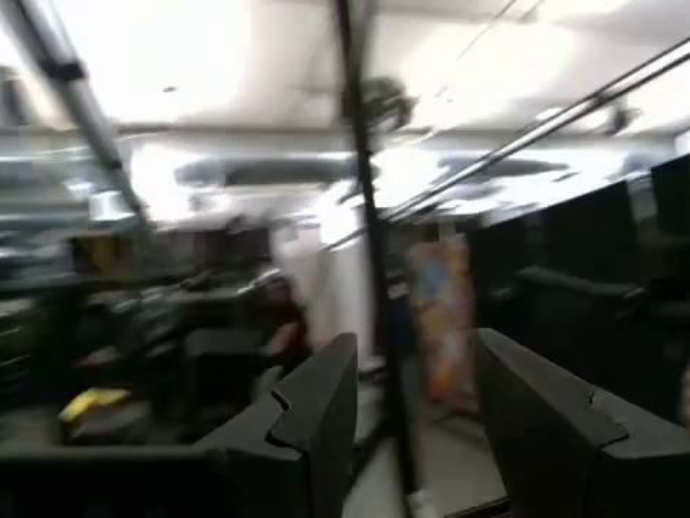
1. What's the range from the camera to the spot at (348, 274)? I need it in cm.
I'd estimate 567.4 cm.
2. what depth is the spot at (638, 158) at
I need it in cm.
That's 490.6 cm.
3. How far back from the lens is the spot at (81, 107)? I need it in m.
I'd estimate 2.268 m.
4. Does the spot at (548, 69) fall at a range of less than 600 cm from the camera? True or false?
true
